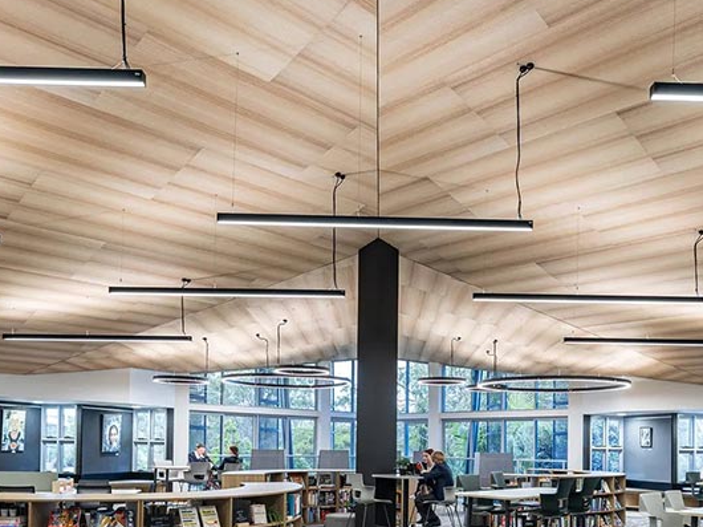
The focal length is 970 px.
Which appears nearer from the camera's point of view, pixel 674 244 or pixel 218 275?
pixel 674 244

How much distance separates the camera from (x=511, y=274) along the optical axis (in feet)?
49.5

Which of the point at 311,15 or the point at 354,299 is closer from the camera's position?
the point at 311,15

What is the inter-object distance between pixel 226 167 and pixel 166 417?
1384cm

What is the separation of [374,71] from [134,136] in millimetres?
2659

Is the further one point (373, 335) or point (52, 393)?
point (52, 393)

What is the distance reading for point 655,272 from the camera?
13729mm

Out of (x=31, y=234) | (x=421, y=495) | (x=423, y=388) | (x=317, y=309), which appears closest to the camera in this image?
(x=31, y=234)

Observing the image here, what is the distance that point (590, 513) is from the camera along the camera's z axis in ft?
46.1

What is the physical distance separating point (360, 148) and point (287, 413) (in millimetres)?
17785

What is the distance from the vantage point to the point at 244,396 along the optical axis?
27.0 m

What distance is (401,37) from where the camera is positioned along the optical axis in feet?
27.4

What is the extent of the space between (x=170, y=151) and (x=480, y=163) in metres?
3.47

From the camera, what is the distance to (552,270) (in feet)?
47.5

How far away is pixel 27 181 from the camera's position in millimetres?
10728

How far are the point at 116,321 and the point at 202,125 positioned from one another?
8.16 m

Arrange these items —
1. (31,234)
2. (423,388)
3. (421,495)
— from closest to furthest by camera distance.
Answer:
(31,234)
(421,495)
(423,388)

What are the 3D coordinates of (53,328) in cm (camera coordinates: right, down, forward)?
(-517, 111, 1716)

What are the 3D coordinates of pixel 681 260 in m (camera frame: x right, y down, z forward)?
(4.52, -0.04, 13.07)

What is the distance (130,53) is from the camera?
27.2ft

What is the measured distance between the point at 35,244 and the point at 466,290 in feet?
23.3

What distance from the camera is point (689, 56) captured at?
7.98m

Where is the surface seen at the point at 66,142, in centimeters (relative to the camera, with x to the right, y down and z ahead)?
(-291, -124, 996)
